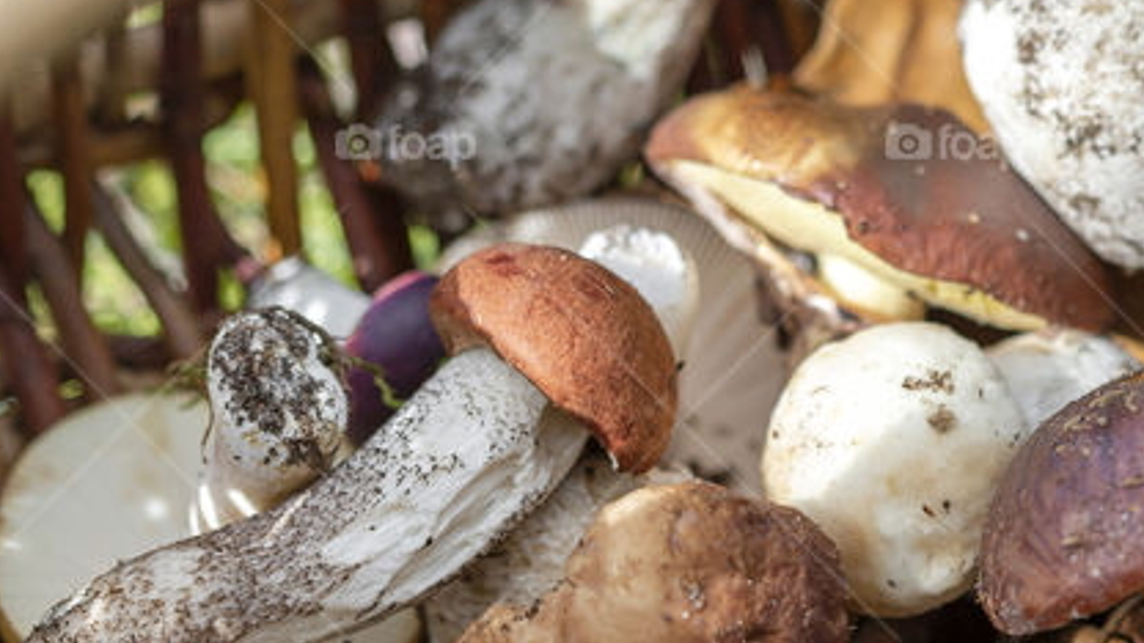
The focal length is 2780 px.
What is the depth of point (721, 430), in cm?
48.1
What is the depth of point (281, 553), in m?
0.418
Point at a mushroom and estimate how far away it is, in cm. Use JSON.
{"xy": [345, 523], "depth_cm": 42.1}
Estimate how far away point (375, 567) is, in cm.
42.1
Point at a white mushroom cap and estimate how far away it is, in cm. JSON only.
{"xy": [130, 515], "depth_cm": 45.9}
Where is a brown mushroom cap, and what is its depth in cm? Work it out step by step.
Position in the image: (889, 201)
Edge pixels: (669, 114), (1109, 289)
Apparent size = sqrt((1109 - 669)^2 + (289 - 114)^2) = 474 px
True size: about 7.9 cm
Distance from the camera = focal length * true size / apparent size = 2780 * 7.9 / 474 = 46.3 cm
